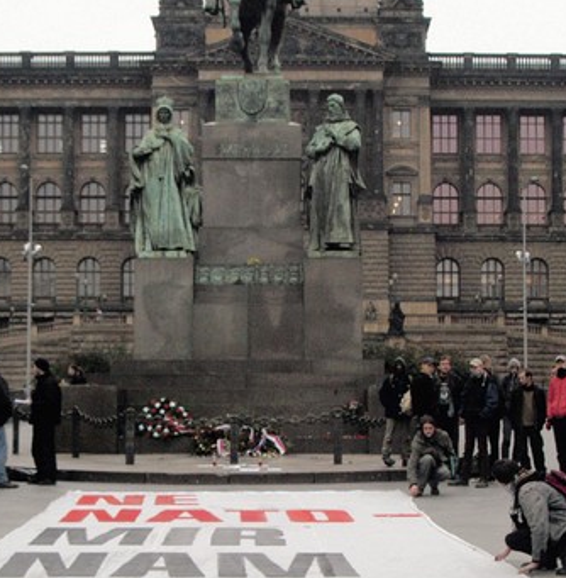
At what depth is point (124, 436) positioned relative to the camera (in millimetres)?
21122

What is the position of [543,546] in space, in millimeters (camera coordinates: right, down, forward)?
(2161, 2136, 10514)

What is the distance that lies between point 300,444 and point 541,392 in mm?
4054

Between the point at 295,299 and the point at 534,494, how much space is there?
1181 centimetres

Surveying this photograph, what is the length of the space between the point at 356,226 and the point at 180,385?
4.42 meters

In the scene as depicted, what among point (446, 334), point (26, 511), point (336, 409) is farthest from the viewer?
point (446, 334)

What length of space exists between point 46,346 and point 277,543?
2258 inches

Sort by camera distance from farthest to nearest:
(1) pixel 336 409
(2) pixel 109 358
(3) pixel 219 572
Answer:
(2) pixel 109 358, (1) pixel 336 409, (3) pixel 219 572

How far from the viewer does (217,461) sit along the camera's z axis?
19.3 m

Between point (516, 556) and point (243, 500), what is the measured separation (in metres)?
4.81

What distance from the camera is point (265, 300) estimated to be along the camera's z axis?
22240 mm

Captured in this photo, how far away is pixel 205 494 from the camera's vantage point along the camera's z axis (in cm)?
1645

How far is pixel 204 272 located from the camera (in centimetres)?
2226

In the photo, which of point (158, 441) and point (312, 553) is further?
point (158, 441)

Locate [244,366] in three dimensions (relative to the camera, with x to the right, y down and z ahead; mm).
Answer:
(-643, 1314, 21500)

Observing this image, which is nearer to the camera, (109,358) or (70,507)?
(70,507)

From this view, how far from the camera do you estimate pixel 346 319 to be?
21.9m

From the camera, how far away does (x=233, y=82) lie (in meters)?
23.3

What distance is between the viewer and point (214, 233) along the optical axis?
73.8 ft

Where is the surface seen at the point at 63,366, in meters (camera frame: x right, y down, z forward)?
(-7.35, 2.61, 42.59)

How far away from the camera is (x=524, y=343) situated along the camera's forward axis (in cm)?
6893

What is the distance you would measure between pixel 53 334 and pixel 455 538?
58.0m

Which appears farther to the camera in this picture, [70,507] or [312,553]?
[70,507]
